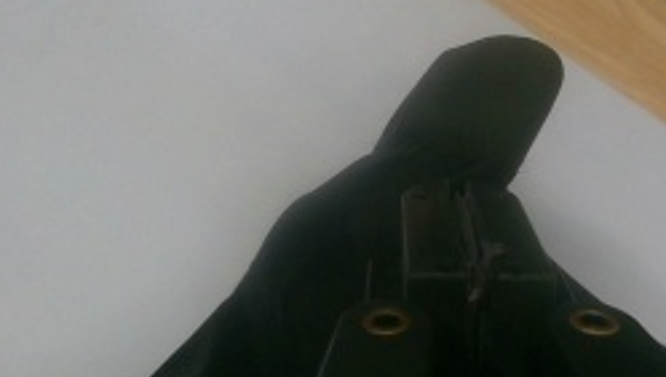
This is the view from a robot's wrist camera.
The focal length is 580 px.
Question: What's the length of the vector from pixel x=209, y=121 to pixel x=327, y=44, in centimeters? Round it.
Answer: ~6 cm

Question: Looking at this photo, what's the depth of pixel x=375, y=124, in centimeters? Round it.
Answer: ~23 cm

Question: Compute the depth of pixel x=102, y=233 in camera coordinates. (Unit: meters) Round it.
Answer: ~0.21 m

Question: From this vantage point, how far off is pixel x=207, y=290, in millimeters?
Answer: ~201 mm

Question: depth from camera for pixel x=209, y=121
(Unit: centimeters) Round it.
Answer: ~24 cm

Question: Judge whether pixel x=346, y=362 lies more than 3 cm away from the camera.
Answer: yes

